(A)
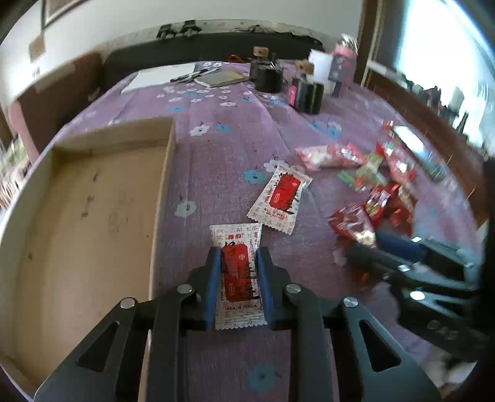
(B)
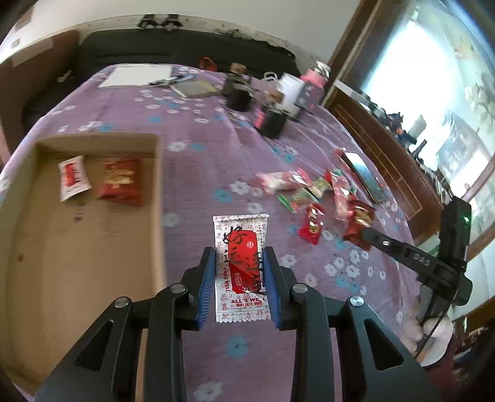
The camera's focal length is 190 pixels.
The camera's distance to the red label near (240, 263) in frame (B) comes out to 12 cm.
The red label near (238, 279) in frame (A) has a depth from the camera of 11 cm.
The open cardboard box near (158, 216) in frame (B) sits 16 cm from the camera.
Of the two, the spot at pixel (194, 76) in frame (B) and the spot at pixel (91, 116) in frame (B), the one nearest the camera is the spot at pixel (91, 116) in frame (B).
